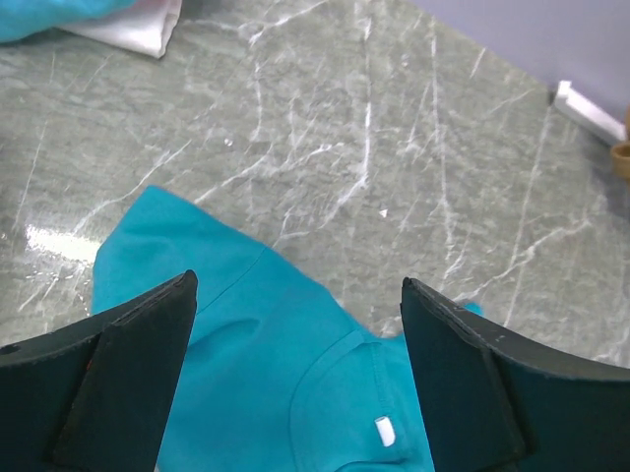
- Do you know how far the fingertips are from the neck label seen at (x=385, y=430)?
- 26.7 centimeters
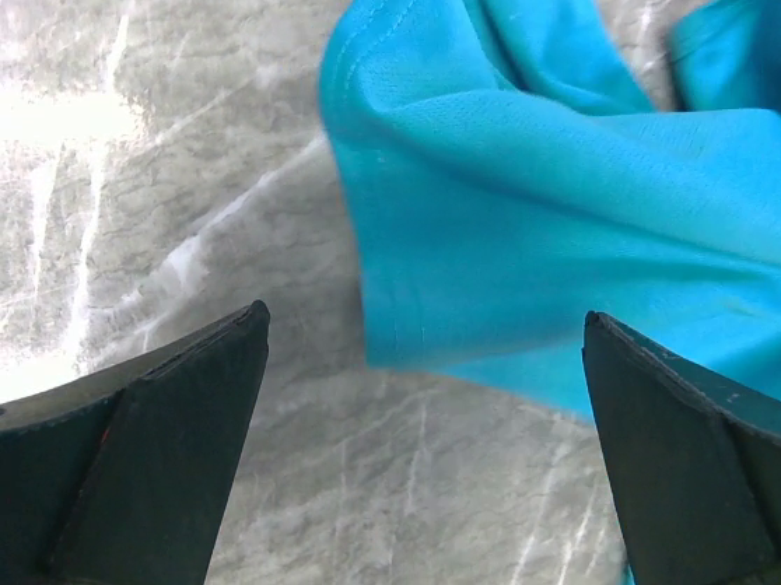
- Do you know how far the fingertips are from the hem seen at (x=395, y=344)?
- 5.2 centimeters
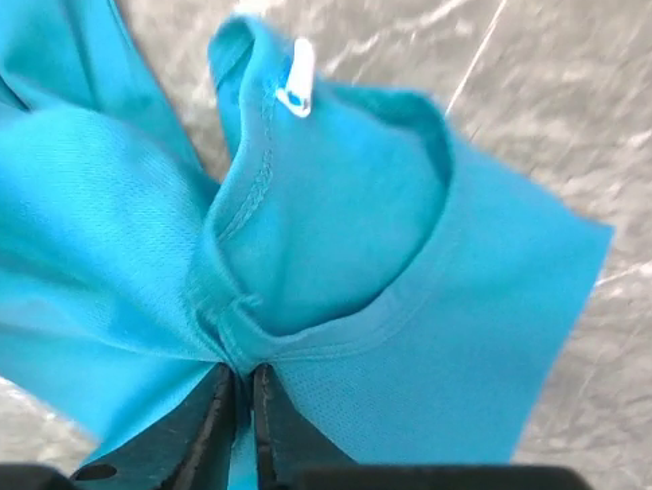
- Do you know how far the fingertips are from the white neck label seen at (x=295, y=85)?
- 10.5 centimeters
